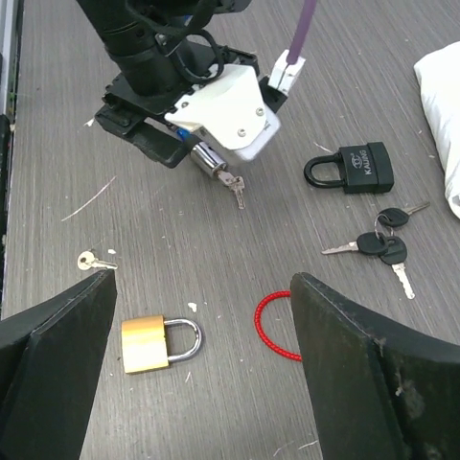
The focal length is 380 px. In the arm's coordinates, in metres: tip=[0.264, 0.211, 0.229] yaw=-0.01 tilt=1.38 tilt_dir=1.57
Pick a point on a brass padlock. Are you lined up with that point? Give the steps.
Brass padlock: pixel (143, 334)
Where the gripper would land, going straight down: (208, 369)
Error right in the image ~ -0.058 m
Error up in the image ~ 0.027 m
Image right, in the arm's axes = (cos(yaw), sin(yaw)) = (cos(-0.01), sin(-0.01)) = (1.000, -0.010)
Image up, in the arm's axes = (-sin(yaw), cos(yaw)) = (0.010, 1.000)
Move = error right * image right + error up * image up = -0.058 * (1.000, -0.010) + 0.027 * (0.010, 1.000) = (-0.058, 0.028) m
Goal = tip + move = (0.264, 0.211) + (-0.058, 0.028) = (0.206, 0.239) m
Distance to move = sqrt((-0.058)**2 + 0.028**2) = 0.064 m
Lined up (within 0.02 m)? 0.064 >= 0.02, so no
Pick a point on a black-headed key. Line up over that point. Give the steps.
Black-headed key: pixel (395, 258)
Where the gripper would land, going straight down: (208, 369)
Error right in the image ~ 0.183 m
Error up in the image ~ 0.101 m
Image right, in the arm's axes = (cos(yaw), sin(yaw)) = (cos(-0.01), sin(-0.01)) = (1.000, -0.010)
Image up, in the arm's axes = (-sin(yaw), cos(yaw)) = (0.010, 1.000)
Move = error right * image right + error up * image up = 0.183 * (1.000, -0.010) + 0.101 * (0.010, 1.000) = (0.184, 0.099) m
Goal = tip + move = (0.264, 0.211) + (0.184, 0.099) = (0.448, 0.310) m
Distance to move = sqrt(0.184**2 + 0.099**2) = 0.209 m
Lined up already (within 0.02 m)? 0.209 >= 0.02, so no
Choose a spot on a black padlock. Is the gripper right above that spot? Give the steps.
Black padlock: pixel (364, 165)
Where the gripper would land, going straight down: (208, 369)
Error right in the image ~ 0.165 m
Error up in the image ~ 0.200 m
Image right, in the arm's axes = (cos(yaw), sin(yaw)) = (cos(-0.01), sin(-0.01)) = (1.000, -0.010)
Image up, in the arm's axes = (-sin(yaw), cos(yaw)) = (0.010, 1.000)
Move = error right * image right + error up * image up = 0.165 * (1.000, -0.010) + 0.200 * (0.010, 1.000) = (0.167, 0.198) m
Goal = tip + move = (0.264, 0.211) + (0.167, 0.198) = (0.431, 0.409) m
Distance to move = sqrt(0.167**2 + 0.198**2) = 0.259 m
Lined up (within 0.02 m)? 0.259 >= 0.02, so no
